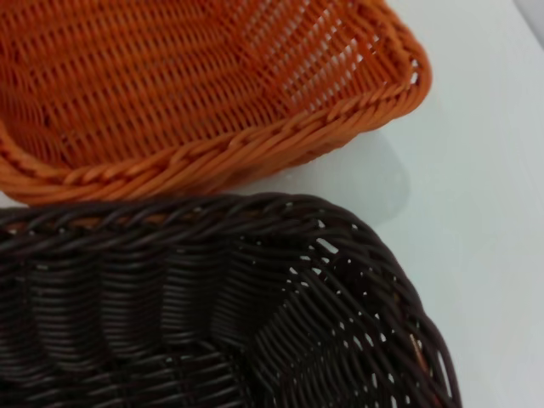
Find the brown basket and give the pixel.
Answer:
[213,306]

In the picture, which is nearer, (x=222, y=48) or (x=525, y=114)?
(x=222, y=48)

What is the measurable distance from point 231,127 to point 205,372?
13.1 centimetres

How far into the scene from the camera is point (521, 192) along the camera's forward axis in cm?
36.1

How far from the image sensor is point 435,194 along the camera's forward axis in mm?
336

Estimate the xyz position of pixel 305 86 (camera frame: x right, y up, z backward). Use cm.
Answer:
(1.6, 6.8, -29.6)

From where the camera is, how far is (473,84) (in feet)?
1.306

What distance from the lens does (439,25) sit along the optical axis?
417mm

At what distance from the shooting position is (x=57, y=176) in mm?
165

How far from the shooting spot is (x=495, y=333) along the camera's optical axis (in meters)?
0.300

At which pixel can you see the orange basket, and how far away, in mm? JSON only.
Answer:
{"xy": [196, 93], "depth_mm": 292}

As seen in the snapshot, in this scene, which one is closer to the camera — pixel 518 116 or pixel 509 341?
pixel 509 341

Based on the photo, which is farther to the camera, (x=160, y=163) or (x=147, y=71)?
(x=147, y=71)

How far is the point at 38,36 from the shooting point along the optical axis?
0.918 feet

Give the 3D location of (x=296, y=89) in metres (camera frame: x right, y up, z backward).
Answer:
(0.011, 0.068, -0.301)

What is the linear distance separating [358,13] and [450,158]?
136 millimetres

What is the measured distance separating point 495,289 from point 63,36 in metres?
0.289

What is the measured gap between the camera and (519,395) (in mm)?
287

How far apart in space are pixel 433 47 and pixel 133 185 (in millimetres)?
307
